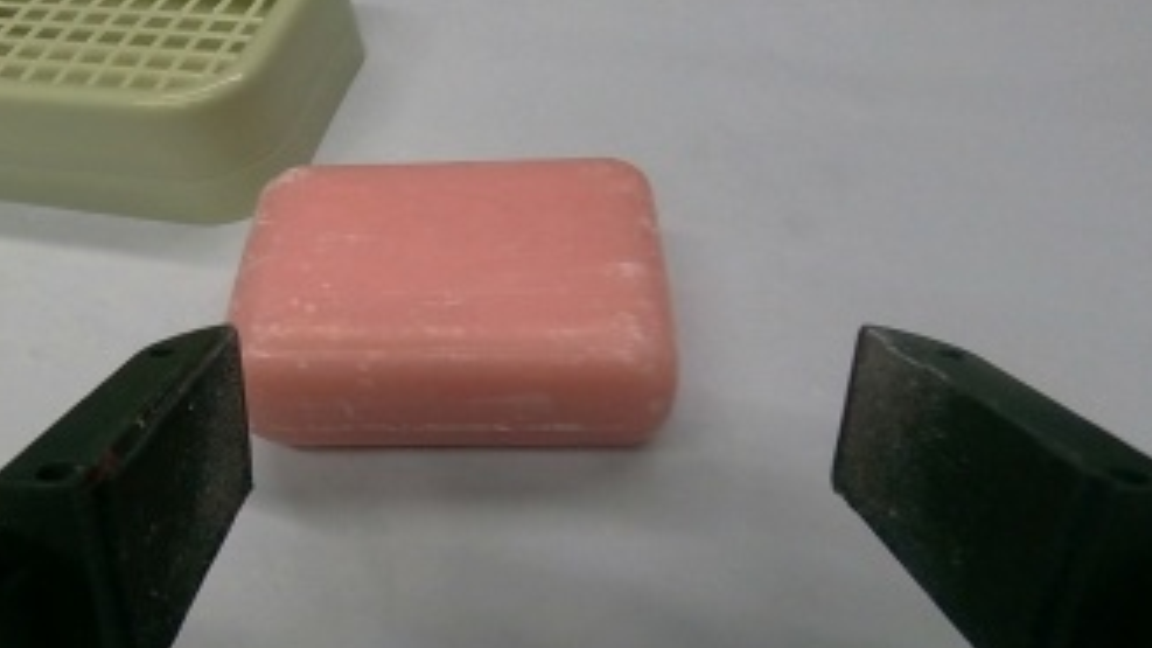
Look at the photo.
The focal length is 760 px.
Q: To grasp the soap bar at (456, 299), what opening width is needed?
A: It's about 3 inches across.
Q: Between the soap bar at (456, 299) and the soap dish at (96, 61), which is further from where the shot was taken?
A: The soap dish, by depth.
